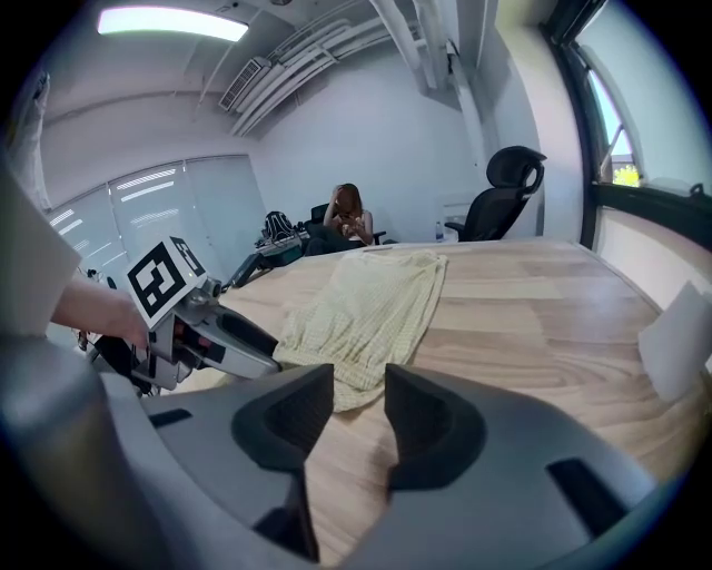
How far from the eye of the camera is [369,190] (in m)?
1.835

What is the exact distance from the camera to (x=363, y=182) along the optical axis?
1819 mm

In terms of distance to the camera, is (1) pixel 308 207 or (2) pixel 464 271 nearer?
(2) pixel 464 271

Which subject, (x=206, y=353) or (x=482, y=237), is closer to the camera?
(x=206, y=353)

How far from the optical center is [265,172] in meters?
2.345

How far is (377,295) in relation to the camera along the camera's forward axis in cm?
28.8

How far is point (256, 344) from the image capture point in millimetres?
206

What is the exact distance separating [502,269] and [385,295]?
25.0 cm

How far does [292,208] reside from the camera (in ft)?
7.959

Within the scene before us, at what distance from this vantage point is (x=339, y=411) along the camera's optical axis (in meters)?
0.137

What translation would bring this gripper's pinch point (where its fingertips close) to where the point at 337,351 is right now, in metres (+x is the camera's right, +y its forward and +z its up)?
(-0.013, 0.072, -0.025)

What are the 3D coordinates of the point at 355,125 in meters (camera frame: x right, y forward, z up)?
(0.000, 1.538, 1.826)

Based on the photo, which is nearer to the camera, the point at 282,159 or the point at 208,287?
the point at 208,287

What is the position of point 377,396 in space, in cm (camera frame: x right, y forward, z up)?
(2.2, 14.6, -11.5)

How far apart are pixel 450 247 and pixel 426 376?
0.470 m

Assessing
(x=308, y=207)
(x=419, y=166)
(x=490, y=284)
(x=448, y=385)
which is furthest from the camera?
(x=308, y=207)

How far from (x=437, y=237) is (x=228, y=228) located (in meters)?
2.753

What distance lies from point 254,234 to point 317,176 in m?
1.371

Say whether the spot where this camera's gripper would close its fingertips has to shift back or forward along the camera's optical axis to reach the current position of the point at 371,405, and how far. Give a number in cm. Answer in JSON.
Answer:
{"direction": "forward", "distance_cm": 3.3}

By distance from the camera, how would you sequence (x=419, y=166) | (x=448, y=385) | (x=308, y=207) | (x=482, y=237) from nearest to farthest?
(x=448, y=385), (x=482, y=237), (x=419, y=166), (x=308, y=207)

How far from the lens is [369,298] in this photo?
281mm

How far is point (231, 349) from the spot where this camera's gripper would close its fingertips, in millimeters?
115

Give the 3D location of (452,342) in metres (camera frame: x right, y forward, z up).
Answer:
(0.114, 0.175, -0.072)

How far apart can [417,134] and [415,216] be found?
0.891m

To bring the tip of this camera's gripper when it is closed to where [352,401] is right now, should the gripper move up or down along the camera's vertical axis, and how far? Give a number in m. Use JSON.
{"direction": "down", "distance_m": 0.062}

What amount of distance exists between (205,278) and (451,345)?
0.981ft

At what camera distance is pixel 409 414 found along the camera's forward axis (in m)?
0.072
